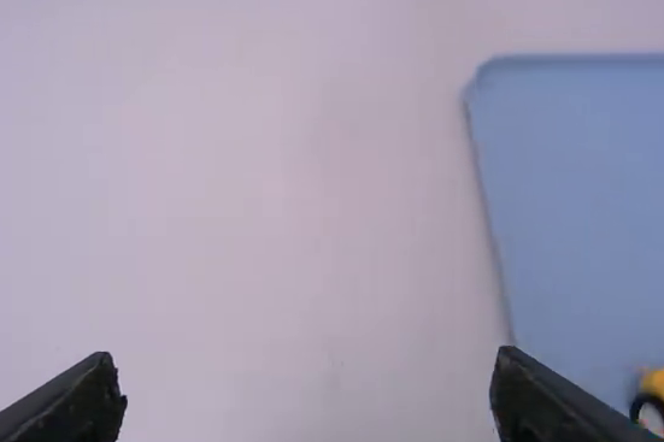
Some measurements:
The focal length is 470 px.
1. relative position of the yellow car wrt fingertips in gripper coords
Measure in mm. No need to be exact. Say it as you would aloud.
right by one hundred fifty-eight millimetres, then down by one hundred millimetres, then forward by seventy-eight millimetres
